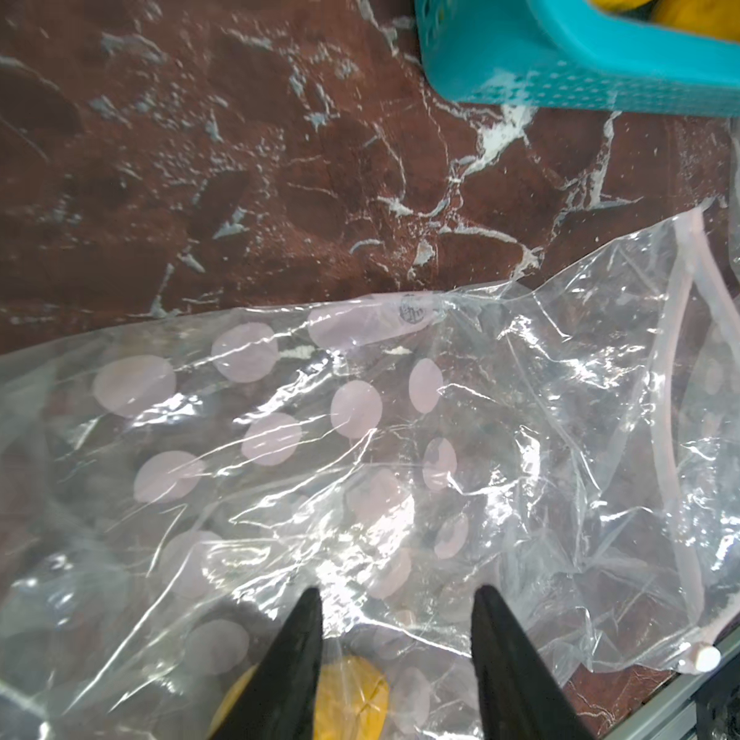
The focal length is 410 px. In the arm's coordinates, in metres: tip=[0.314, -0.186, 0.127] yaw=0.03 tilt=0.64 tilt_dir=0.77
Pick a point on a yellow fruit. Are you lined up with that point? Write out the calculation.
Yellow fruit: at (352, 684)
Where the gripper would land if it went straight down: (285, 472)
Error right in the picture ~ 0.024 m
Error up in the picture ~ -0.092 m
Picture right, in the arm's axes = (cos(yaw), sin(yaw)) = (cos(0.03), sin(0.03)) = (1.000, 0.030)
Picture up, in the arm's axes = (-sin(yaw), cos(yaw)) = (-0.030, 1.000)
Move = error right * picture right + error up * picture up = 0.024 * (1.000, 0.030) + (-0.092) * (-0.030, 1.000) = (0.027, -0.091) m
Goal = tip + move = (0.314, -0.186) + (0.027, -0.091) = (0.341, -0.277) m
Length of the move = sqrt(0.027**2 + (-0.091)**2) = 0.095 m
Lined up (within 0.02 m)? 0.095 >= 0.02, so no
